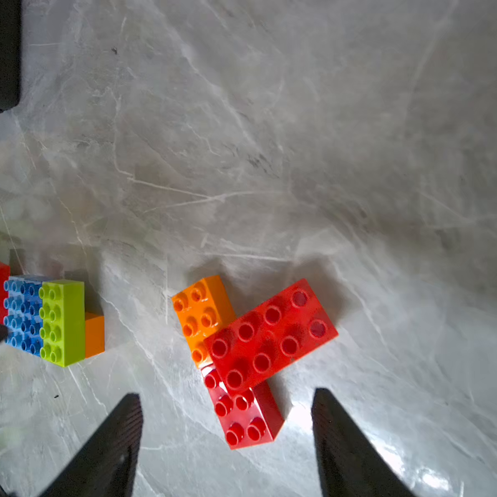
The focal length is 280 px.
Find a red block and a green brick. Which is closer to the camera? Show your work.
Red block: pixel (285, 327), depth ≈ 14.8 cm
Green brick: pixel (60, 293), depth ≈ 23.1 cm
Compare the depths: 14.8 < 23.1
Answer: red block
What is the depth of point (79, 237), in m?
0.279
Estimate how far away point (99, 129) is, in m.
0.259
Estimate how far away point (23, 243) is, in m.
0.335
